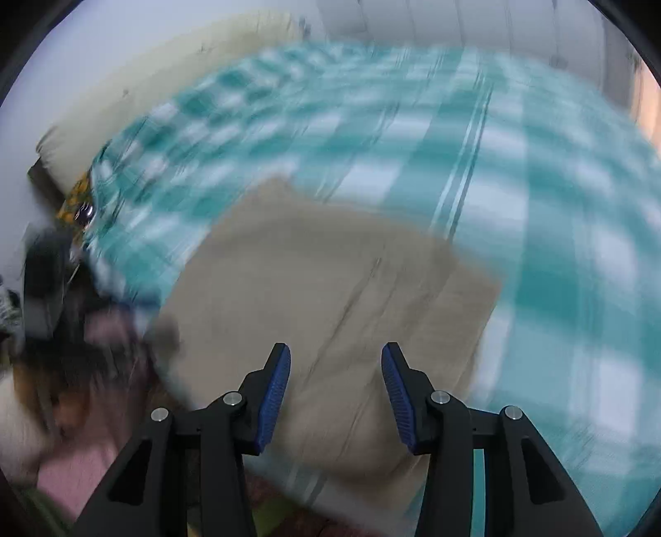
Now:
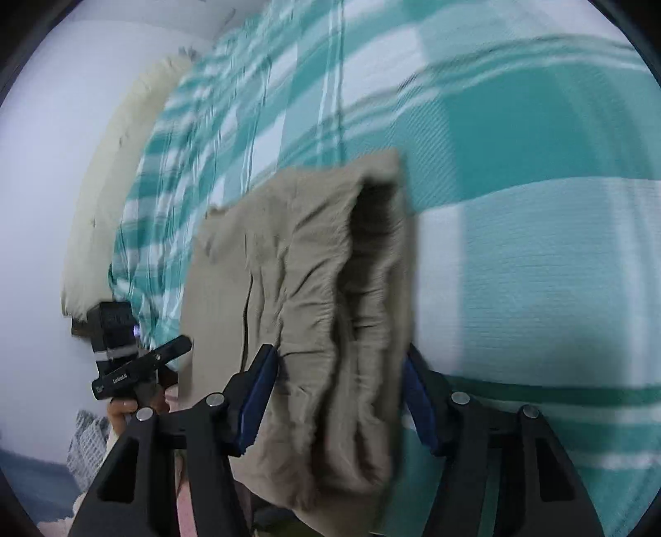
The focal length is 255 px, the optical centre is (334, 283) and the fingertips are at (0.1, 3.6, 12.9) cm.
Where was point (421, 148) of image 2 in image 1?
[502, 285]
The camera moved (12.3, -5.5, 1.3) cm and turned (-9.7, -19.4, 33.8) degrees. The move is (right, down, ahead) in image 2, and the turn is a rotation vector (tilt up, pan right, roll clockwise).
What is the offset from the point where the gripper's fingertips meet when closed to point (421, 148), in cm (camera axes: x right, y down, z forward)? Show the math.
In image 1: (502, 285)
Lens distortion: too large to triangulate
Estimated depth ≈ 11.5 cm
Right of the camera ≈ 4.6 cm
Down from the camera ≈ -7.1 cm
Offset = (right, down, depth) − fingertips = (4.6, -7.1, 11.5) − (0.1, 3.6, 12.9) = (4.5, -10.7, -1.4) cm
Would closing now pinch that exact spot? no
